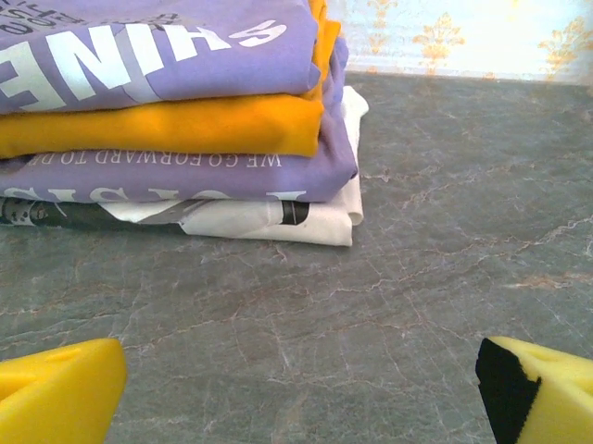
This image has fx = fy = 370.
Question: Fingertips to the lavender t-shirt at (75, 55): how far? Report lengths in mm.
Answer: 167 millimeters

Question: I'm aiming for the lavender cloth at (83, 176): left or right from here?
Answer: left

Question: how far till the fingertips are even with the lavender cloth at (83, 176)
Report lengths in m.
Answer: 0.12 meters

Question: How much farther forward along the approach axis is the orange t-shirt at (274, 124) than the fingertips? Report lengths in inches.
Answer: 4 inches

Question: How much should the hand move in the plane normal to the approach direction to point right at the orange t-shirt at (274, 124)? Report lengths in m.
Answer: left: 0.01 meters, up: 0.04 meters

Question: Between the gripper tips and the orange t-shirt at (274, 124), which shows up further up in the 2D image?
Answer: the orange t-shirt at (274, 124)

